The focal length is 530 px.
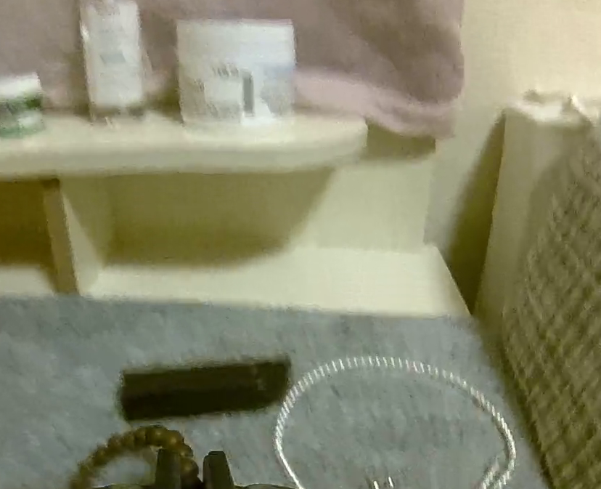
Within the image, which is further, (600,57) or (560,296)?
(600,57)

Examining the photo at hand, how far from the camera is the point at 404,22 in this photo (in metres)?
0.305

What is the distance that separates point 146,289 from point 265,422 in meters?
0.138

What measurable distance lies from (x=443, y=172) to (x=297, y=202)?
116mm

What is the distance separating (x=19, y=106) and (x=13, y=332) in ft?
0.436

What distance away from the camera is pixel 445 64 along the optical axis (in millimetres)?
318

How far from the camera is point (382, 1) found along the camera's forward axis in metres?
0.300

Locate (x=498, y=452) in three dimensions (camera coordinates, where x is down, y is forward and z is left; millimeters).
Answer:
(85, 215, -90)

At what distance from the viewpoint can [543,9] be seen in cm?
34.6

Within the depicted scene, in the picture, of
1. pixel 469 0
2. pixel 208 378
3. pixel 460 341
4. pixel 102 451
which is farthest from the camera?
pixel 469 0

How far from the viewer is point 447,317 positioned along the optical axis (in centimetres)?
30.5

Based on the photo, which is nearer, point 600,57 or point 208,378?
point 208,378

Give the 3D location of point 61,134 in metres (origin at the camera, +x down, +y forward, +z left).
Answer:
(-0.067, 0.285, 0.132)

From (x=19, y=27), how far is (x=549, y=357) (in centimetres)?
35.1

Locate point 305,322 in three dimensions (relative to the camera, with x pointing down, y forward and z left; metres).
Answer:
(0.042, 0.291, -0.003)

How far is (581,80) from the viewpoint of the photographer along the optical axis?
369mm

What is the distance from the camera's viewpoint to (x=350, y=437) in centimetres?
22.1

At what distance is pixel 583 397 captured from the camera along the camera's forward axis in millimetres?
198

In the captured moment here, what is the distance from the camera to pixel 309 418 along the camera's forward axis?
0.229m

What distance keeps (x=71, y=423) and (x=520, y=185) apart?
1.046 feet

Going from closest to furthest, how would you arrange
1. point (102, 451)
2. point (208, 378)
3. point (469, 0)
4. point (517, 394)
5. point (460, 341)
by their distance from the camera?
point (102, 451)
point (208, 378)
point (517, 394)
point (460, 341)
point (469, 0)

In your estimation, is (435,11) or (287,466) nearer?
(287,466)

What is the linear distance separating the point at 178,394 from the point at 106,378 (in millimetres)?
46
